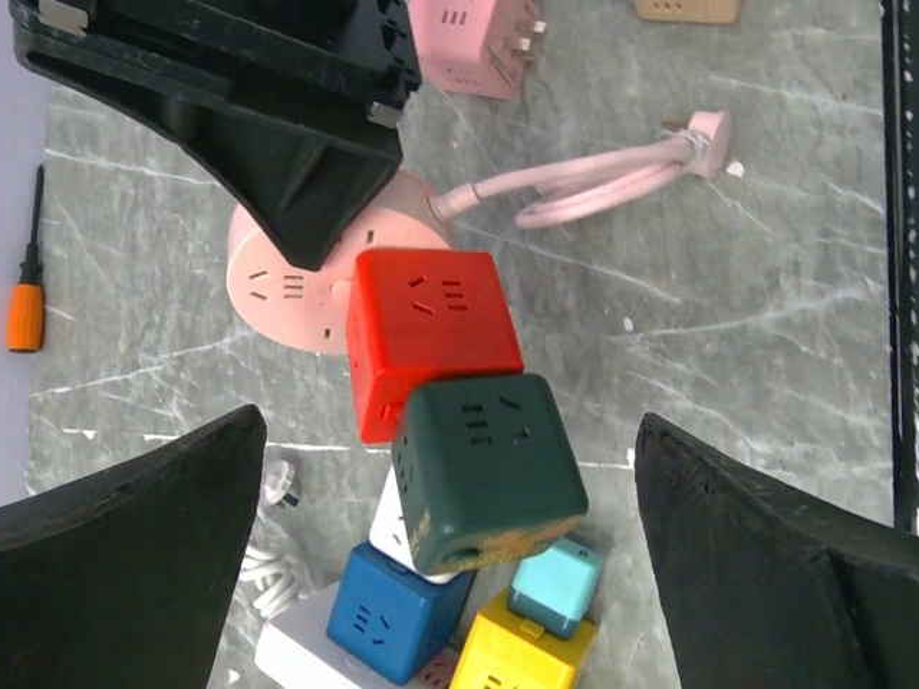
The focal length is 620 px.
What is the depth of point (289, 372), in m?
0.471
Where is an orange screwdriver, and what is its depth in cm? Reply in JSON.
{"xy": [26, 302], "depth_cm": 57.9}
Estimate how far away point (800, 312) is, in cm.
33.4
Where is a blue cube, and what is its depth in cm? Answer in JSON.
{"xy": [384, 622], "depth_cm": 35.3}
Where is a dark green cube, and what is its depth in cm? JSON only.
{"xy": [488, 467], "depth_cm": 20.8}
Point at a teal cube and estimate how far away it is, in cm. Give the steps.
Position in the image: (554, 582)
Opposite edges: (536, 621), (575, 543)
Apparent size = sqrt((575 - 536)**2 + (621 - 543)**2) = 87 px
Real size ~ 4.7 cm
Depth = focal length * real size / apparent size = 620 * 4.7 / 87 = 33.5 cm
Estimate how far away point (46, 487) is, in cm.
57.7
